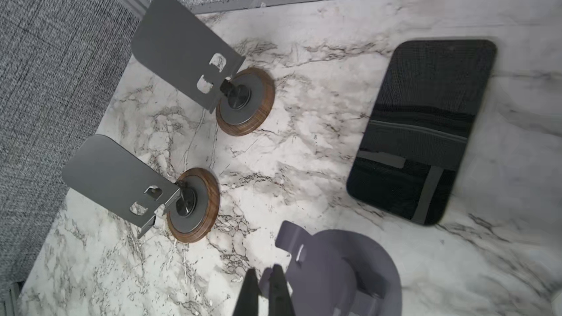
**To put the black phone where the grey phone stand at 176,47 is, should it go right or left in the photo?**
Left

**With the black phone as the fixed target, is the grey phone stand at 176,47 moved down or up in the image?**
Down

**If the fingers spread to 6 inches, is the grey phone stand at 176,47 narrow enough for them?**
Yep

